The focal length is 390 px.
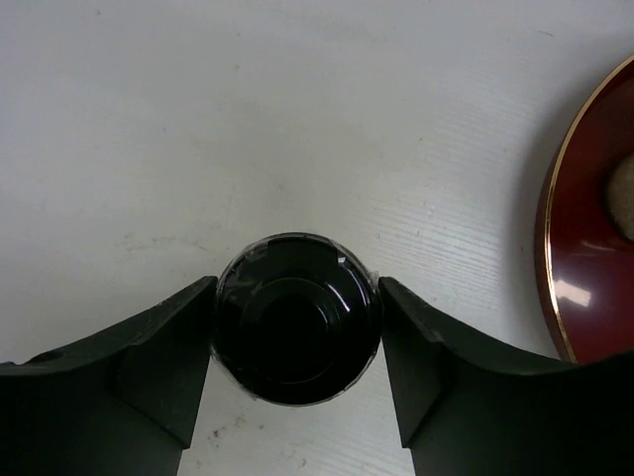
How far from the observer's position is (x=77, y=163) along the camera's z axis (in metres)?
0.25

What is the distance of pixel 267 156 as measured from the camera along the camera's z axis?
0.25 meters

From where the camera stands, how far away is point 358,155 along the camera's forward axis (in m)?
0.25

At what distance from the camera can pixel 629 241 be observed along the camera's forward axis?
23.5cm

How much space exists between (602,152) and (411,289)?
0.495ft

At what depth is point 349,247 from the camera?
0.783ft

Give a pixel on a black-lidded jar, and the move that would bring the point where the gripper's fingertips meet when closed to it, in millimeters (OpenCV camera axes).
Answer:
(297, 332), offset (1, 11, -31)

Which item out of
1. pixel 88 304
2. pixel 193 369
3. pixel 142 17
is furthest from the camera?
pixel 142 17

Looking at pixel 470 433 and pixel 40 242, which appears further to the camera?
pixel 40 242

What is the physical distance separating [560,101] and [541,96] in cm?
1.3

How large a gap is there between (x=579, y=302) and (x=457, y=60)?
171mm

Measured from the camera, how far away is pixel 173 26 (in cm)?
26.0

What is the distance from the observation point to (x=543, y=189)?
0.764 feet

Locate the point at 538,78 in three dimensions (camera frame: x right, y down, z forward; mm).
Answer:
(151, -108, 252)

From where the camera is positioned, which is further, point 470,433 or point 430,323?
point 430,323

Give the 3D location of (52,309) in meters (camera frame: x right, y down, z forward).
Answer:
(-0.159, 0.041, 0.235)

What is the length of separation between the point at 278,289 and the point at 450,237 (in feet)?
0.51

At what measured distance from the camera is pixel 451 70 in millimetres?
253
